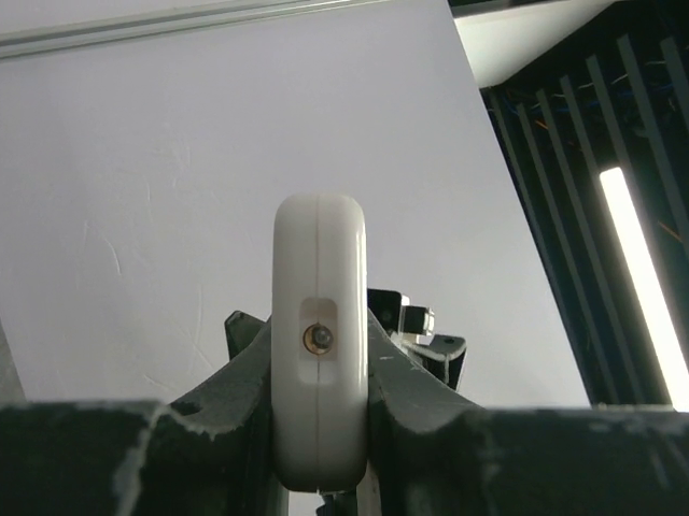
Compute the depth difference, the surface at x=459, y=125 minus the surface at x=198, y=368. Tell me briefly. I'd say 19.5 centimetres.
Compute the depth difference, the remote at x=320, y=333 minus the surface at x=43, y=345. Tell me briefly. I'd say -58.2 centimetres.
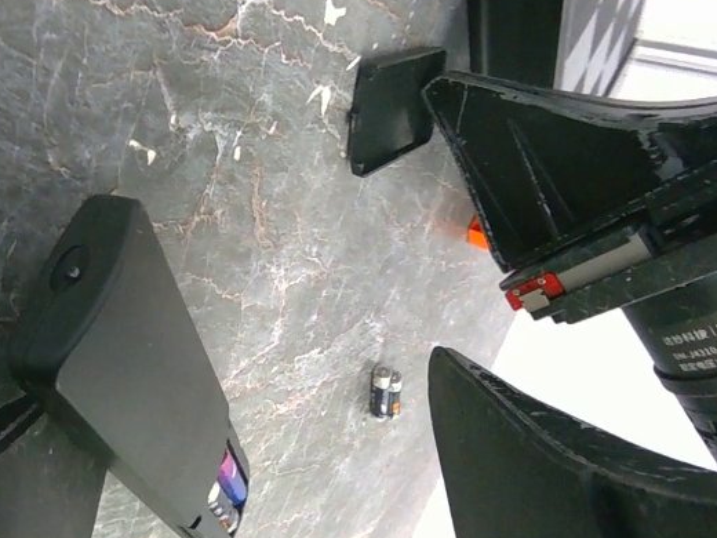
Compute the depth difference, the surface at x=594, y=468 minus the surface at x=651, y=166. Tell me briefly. I'd say -12.0 centimetres.
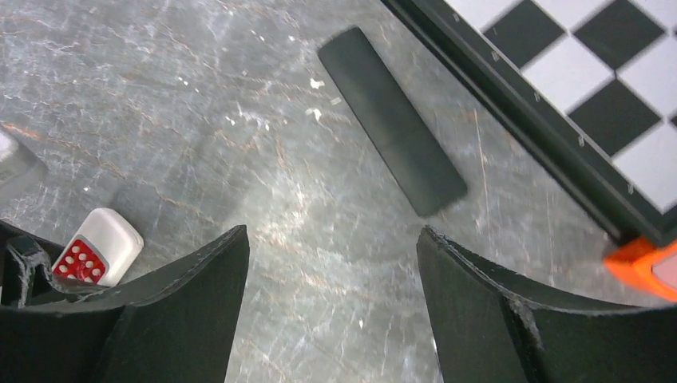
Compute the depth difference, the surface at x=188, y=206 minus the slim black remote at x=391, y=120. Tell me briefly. I'd say 3.9 centimetres.
